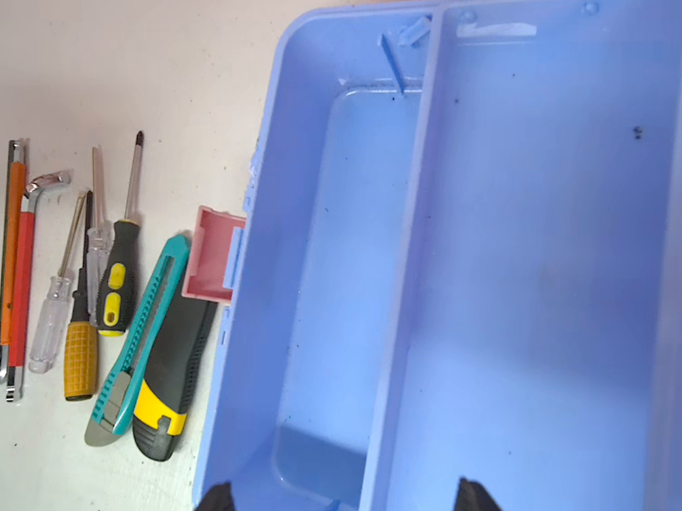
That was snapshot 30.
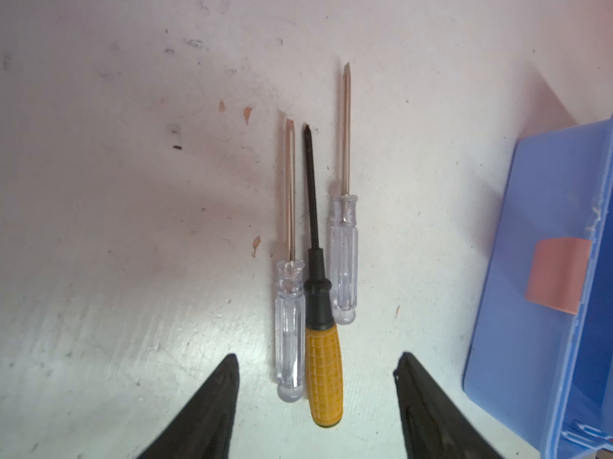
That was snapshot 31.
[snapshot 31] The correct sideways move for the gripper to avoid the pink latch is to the left.
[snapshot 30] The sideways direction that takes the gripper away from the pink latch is right.
